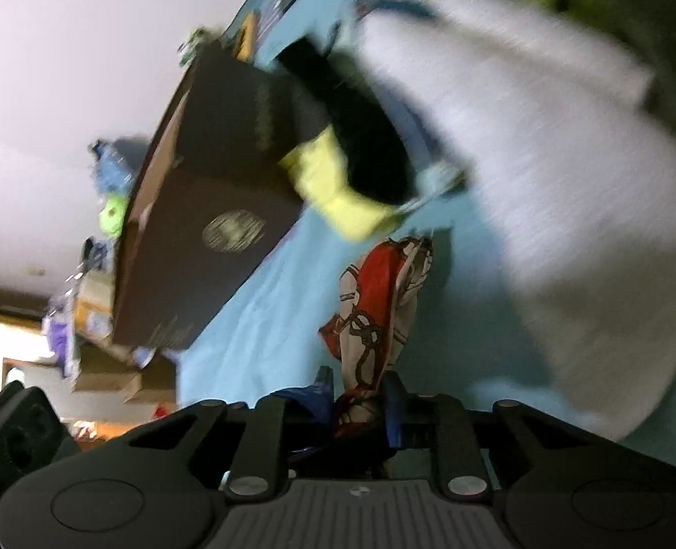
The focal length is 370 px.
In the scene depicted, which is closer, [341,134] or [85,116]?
[341,134]

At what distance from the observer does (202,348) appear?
16.11 inches

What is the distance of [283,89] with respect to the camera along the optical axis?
347 mm

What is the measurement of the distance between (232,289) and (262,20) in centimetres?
53.4

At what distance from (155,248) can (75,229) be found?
4.155 feet

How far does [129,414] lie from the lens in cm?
299.4

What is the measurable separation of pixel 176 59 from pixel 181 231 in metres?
0.653

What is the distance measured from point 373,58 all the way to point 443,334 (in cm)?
12.2

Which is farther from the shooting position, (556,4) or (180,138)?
(180,138)

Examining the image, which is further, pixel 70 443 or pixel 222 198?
pixel 222 198

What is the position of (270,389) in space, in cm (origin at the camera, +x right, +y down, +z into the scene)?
(-5.2, 8.7, 27.1)

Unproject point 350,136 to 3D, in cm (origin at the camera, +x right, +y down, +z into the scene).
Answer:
(0.5, -6.0, 15.4)

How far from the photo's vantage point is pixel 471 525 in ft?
0.143

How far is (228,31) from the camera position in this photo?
62.9 centimetres

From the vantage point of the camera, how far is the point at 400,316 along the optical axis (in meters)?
0.136

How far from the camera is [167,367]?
1.254 meters

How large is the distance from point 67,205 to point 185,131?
1.182 metres

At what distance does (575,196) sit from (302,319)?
0.645 ft

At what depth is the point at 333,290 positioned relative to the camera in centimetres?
23.1

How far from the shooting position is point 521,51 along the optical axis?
0.280 ft

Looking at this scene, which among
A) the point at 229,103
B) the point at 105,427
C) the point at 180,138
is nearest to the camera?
the point at 180,138

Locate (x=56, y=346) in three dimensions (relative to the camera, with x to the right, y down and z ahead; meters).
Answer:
(-1.077, 0.260, 1.092)

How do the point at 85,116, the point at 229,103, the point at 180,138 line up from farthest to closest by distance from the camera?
1. the point at 85,116
2. the point at 229,103
3. the point at 180,138
